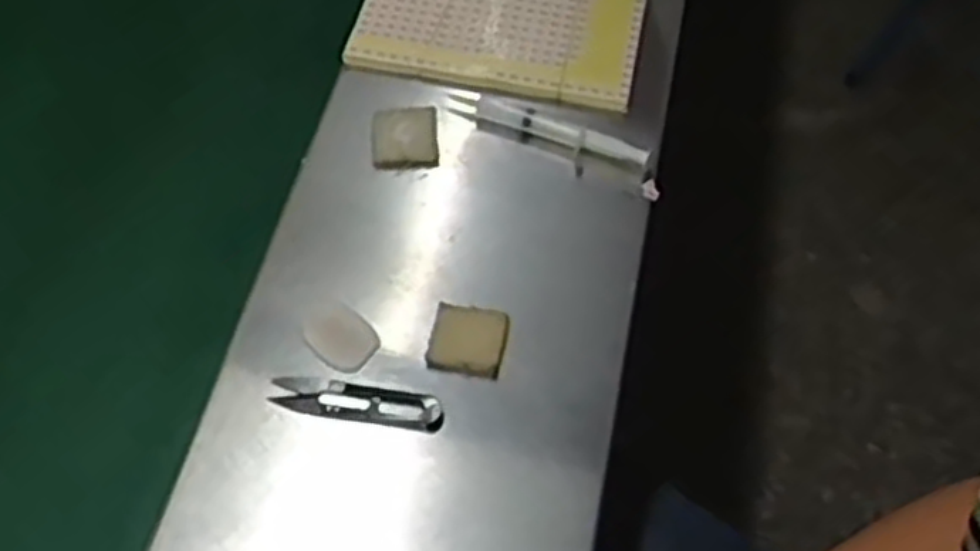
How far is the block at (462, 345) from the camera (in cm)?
61.7
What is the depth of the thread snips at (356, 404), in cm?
59.0
